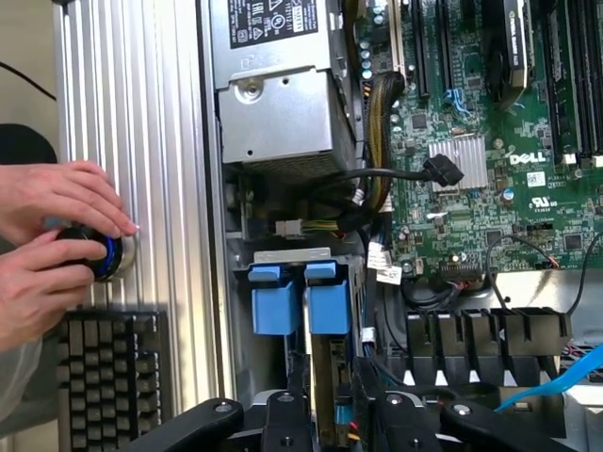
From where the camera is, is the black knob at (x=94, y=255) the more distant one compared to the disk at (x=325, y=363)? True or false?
True.

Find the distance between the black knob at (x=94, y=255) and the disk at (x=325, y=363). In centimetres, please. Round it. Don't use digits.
Twenty-seven centimetres.

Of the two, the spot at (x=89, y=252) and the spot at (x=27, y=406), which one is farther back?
The spot at (x=27, y=406).

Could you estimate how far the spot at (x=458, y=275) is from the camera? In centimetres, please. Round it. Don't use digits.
Thirty-one centimetres.

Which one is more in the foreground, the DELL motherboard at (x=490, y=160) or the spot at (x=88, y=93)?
The DELL motherboard at (x=490, y=160).

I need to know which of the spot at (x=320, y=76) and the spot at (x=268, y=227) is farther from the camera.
The spot at (x=268, y=227).

